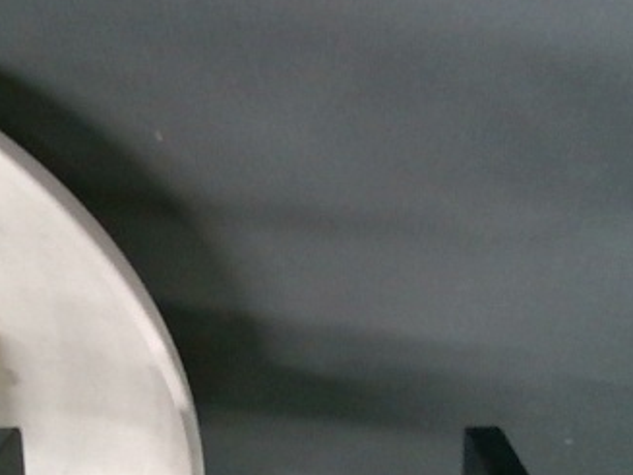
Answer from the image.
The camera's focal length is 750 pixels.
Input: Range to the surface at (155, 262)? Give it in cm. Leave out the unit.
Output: 18.1
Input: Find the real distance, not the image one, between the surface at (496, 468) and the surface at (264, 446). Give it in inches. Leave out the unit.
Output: 3.4
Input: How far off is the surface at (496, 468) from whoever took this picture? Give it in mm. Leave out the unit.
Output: 134
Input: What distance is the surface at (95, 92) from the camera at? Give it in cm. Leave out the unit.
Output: 16.1
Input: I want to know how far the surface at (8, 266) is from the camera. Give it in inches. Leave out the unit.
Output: 7.1
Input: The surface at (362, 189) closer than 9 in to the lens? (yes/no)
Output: yes
